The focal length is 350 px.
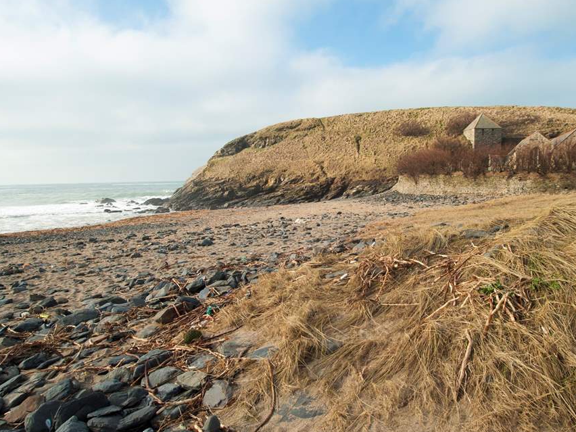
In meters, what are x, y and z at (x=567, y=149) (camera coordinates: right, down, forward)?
(13.69, -3.28, 16.25)

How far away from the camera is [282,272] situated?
3993mm

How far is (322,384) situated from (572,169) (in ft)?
63.8

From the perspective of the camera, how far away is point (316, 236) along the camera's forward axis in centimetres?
802

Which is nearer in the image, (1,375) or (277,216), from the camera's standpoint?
(1,375)

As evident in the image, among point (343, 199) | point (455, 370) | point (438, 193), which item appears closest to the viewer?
point (455, 370)

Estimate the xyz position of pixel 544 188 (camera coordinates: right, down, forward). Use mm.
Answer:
(12367, -1303, 16063)

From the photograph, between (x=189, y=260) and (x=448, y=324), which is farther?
(x=189, y=260)

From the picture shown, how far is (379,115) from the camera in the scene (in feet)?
144

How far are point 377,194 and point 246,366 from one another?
23671mm

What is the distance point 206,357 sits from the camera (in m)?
2.74

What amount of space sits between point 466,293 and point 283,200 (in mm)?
27298

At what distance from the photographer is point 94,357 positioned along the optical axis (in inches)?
122

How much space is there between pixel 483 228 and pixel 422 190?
19180 millimetres

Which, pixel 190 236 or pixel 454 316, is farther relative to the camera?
pixel 190 236

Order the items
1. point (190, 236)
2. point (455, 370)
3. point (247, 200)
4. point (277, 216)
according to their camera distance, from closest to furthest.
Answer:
point (455, 370)
point (190, 236)
point (277, 216)
point (247, 200)

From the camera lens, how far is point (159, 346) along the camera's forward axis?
3090mm

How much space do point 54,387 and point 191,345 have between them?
37.6 inches

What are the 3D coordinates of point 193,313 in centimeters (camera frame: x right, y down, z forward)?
(-99, 103, 372)

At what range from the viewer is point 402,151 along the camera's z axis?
35.4 meters

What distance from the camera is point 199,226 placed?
13223 millimetres

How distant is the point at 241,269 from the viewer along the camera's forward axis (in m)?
5.37

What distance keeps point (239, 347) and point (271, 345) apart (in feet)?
0.93
